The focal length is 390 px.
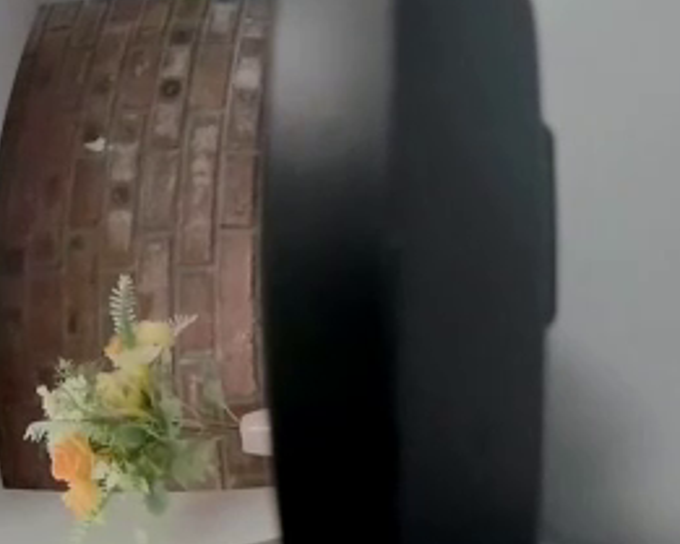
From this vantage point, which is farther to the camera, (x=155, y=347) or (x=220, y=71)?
(x=220, y=71)

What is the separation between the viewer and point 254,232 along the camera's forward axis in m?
0.603

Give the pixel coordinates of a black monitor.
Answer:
(405, 305)

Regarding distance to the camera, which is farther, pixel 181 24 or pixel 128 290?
pixel 181 24

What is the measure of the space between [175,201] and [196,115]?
0.141 m

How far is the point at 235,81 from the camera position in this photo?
631 mm

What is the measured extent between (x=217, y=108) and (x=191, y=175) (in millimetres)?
117

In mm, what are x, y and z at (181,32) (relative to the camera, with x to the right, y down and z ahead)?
(-280, -404, 632)

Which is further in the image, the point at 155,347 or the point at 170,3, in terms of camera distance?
the point at 170,3

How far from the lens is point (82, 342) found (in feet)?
1.820

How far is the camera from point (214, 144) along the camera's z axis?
614mm

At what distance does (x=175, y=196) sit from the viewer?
1.960 feet

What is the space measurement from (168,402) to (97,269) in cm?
34.1

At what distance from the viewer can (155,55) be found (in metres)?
0.623

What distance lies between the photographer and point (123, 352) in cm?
36.5

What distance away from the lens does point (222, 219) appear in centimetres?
60.0

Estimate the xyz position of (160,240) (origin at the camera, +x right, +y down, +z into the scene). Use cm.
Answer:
(-26.6, -4.9, 58.7)

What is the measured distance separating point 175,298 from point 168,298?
0.011 meters
